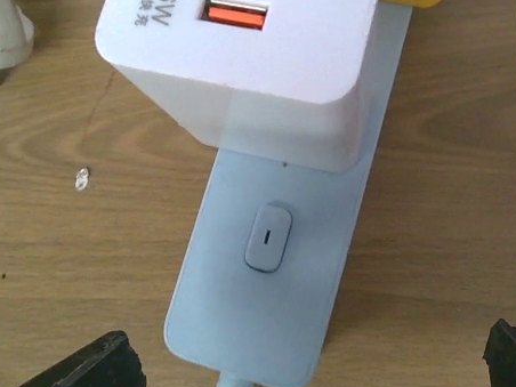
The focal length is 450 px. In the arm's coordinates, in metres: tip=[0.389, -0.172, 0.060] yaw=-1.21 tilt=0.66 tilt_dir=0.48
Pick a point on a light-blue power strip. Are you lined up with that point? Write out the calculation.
Light-blue power strip: at (246, 322)
Going straight down, the gripper lands at: (322, 342)
Gap right in the image ≈ -0.021 m
Gap up in the image ≈ 0.005 m
Image right, in the arm's axes = (cos(yaw), sin(yaw)) = (cos(-1.21), sin(-1.21)) = (0.353, -0.936)
Image up, in the arm's axes = (-sin(yaw), cos(yaw)) = (0.936, 0.353)
Move = gap right × image right + gap up × image up = -0.021 × (0.353, -0.936) + 0.005 × (0.936, 0.353) = (-0.003, 0.021) m
Target = tip + move = (0.389, -0.172) + (-0.003, 0.021) = (0.386, -0.151) m
Distance to move = √((-0.003)² + 0.021²) = 0.021 m
Lined up (within 0.02 m)? 0.021 ≥ 0.02, so no
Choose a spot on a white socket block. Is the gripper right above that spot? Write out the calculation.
White socket block: at (276, 90)
Going straight down, the gripper lands at: (322, 342)
Gap right in the image ≈ -0.004 m
Gap up in the image ≈ 0.047 m
Image right, in the arm's axes = (cos(yaw), sin(yaw)) = (cos(-1.21), sin(-1.21)) = (0.353, -0.936)
Image up, in the arm's axes = (-sin(yaw), cos(yaw)) = (0.936, 0.353)
Move = gap right × image right + gap up × image up = -0.004 × (0.353, -0.936) + 0.047 × (0.936, 0.353) = (0.043, 0.020) m
Target = tip + move = (0.389, -0.172) + (0.043, 0.020) = (0.432, -0.152) m
Distance to move = √(0.043² + 0.020²) = 0.047 m
Lined up (within 0.02 m)? 0.047 ≥ 0.02, so no
